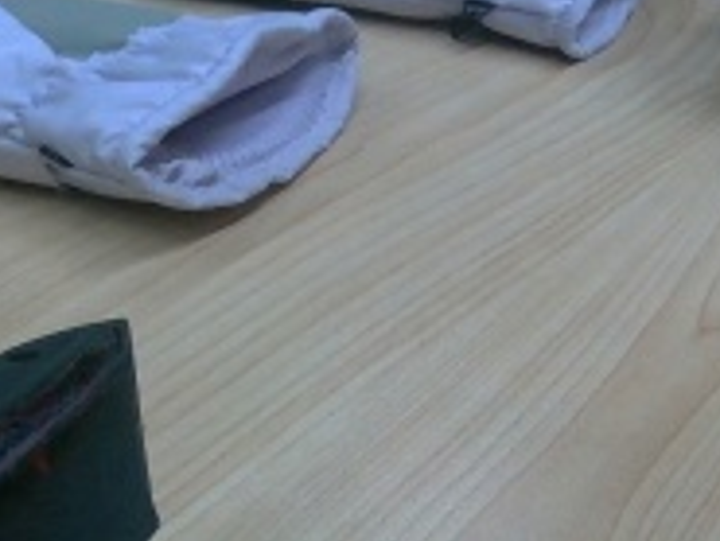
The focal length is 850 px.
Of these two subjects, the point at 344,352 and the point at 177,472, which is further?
the point at 344,352

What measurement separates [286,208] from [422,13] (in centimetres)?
14.6

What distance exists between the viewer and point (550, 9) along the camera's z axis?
12.49 inches

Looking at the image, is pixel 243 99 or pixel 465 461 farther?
pixel 243 99

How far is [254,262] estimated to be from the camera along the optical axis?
0.752 feet

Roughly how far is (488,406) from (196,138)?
0.115 meters

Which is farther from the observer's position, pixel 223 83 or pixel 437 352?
pixel 223 83

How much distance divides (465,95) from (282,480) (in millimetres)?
186

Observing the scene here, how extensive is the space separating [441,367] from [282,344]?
0.125 ft

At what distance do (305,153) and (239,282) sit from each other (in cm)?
6.2

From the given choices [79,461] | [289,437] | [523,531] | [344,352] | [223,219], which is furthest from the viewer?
[223,219]

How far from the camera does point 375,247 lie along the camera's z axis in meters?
0.233

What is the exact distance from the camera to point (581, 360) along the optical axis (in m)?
0.189

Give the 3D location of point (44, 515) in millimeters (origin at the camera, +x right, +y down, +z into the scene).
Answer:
(-26, 21, 75)

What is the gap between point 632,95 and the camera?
305mm

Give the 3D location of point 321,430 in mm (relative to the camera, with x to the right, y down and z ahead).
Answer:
(-8, 33, 177)

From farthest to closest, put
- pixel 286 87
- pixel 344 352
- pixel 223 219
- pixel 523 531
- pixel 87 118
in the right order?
pixel 286 87 > pixel 223 219 > pixel 87 118 > pixel 344 352 > pixel 523 531

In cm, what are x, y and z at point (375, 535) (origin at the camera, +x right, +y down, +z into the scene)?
(0.3, 4.9, 15.4)

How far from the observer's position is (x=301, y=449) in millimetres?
173

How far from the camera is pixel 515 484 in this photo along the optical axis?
161 mm

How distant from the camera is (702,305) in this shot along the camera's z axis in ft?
0.664

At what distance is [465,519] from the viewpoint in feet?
0.508

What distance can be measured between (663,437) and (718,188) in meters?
0.112
